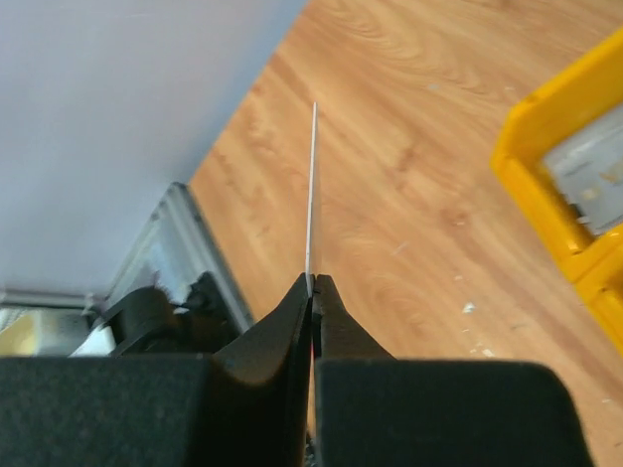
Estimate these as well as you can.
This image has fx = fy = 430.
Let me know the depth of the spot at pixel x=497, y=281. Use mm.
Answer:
363 millimetres.
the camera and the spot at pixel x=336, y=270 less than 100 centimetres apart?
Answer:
Yes.
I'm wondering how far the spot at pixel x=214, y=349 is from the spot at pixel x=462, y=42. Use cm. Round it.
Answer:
46 centimetres.
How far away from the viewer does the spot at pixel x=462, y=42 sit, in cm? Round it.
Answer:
43 centimetres.
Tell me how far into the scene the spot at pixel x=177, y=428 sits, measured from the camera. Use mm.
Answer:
32 millimetres.
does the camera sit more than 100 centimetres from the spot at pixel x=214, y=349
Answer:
No.
